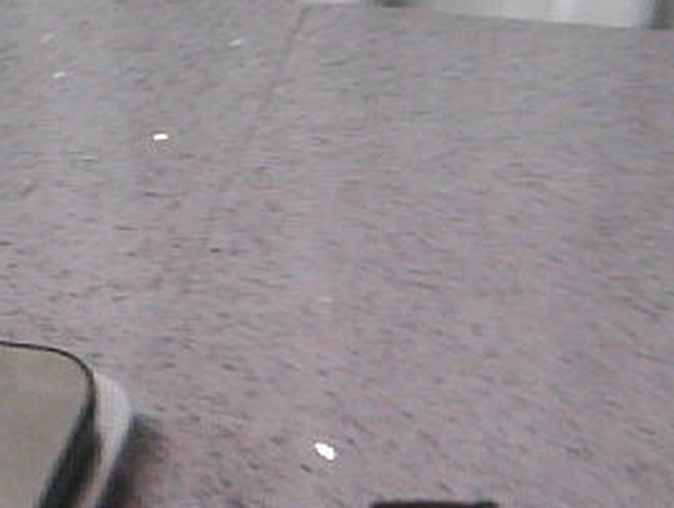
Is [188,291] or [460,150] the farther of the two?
[460,150]

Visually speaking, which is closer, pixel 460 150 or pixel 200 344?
pixel 200 344

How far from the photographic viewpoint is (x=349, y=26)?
0.605 m

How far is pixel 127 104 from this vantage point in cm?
54.1

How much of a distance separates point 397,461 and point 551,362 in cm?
7.0

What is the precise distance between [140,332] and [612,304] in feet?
0.541

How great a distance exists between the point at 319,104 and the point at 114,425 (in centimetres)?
22.9

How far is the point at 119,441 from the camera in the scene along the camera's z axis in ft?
1.163

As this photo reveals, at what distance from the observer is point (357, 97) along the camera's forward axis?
55.1 cm

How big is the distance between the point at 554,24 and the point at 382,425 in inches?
11.49

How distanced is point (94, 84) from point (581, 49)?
228mm

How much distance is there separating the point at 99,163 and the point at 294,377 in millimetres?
149

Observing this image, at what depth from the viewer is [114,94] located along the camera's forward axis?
1.794 feet

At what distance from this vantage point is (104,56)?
1.881 feet

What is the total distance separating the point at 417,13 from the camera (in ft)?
2.022

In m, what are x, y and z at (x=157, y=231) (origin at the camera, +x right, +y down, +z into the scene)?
(-0.068, -0.009, 0.468)

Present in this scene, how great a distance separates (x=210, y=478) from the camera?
370mm

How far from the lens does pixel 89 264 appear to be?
17.71 inches

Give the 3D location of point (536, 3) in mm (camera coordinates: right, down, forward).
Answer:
(100, -125, 626)

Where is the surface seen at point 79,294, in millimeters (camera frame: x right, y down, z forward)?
(-91, 14, 437)

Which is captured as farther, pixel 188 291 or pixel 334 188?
pixel 334 188
